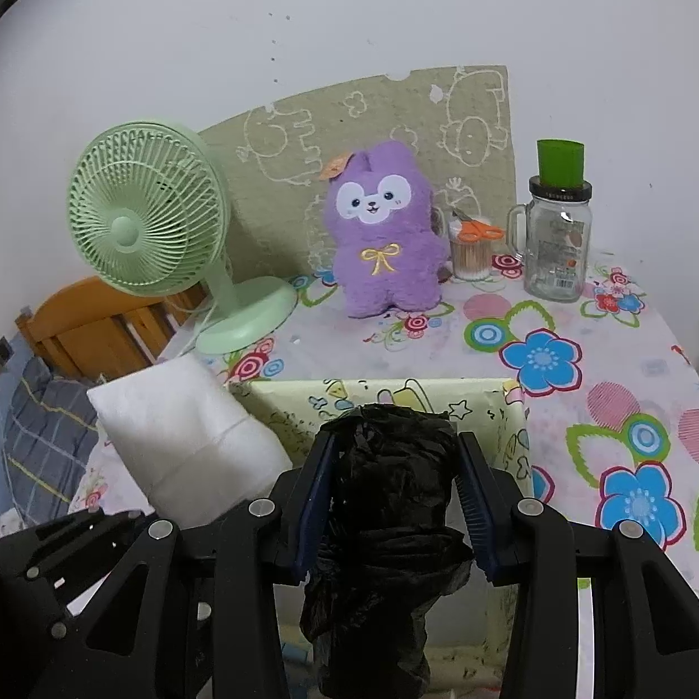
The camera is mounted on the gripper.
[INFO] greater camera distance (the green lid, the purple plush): the purple plush
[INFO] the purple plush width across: 12 centimeters
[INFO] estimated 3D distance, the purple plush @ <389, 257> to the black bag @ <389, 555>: 34 centimeters
